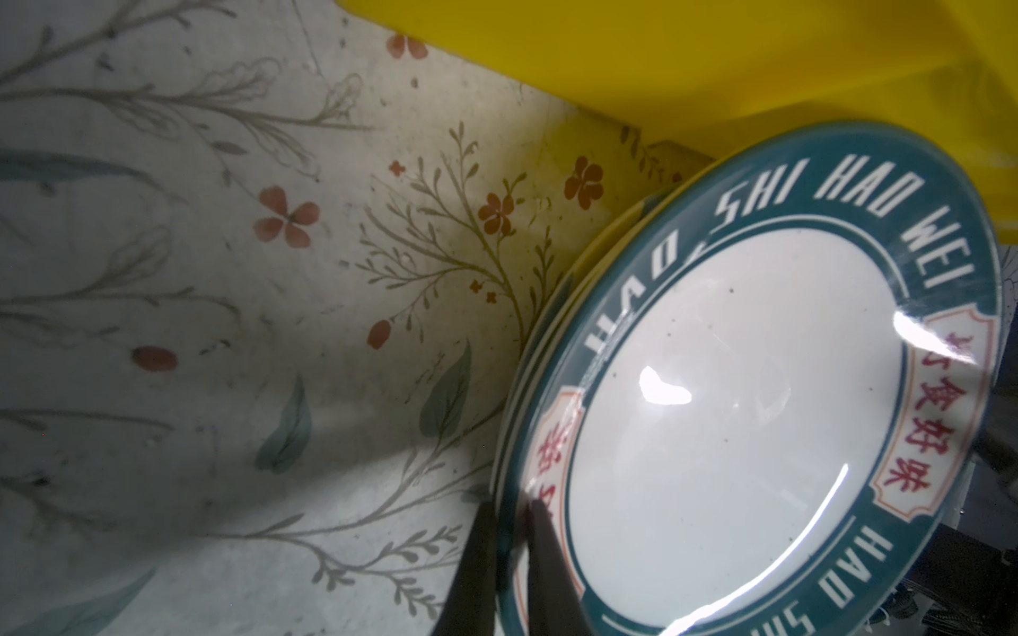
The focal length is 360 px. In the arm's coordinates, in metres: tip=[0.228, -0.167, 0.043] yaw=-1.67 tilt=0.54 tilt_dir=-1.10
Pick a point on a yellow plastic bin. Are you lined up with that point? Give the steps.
Yellow plastic bin: pixel (758, 71)
Spot straight below the gripper: (461, 457)
Error right in the picture ≈ 0.048 m
Error up in the picture ≈ 0.101 m
Picture right, in the arm's axes = (cos(yaw), sin(yaw)) = (cos(-1.67), sin(-1.67)) = (-0.099, -0.995)
Picture up, in the arm's axes = (-sin(yaw), cos(yaw)) = (0.995, -0.099)
Move = error right × picture right + error up × picture up = 0.048 × (-0.099, -0.995) + 0.101 × (0.995, -0.099) = (0.096, -0.058) m
Goal = tip + move = (0.228, -0.167) + (0.096, -0.058) = (0.324, -0.225) m
Distance to move = √(0.096² + (-0.058)²) = 0.112 m
Lined up (within 0.02 m)? 0.112 ≥ 0.02, so no
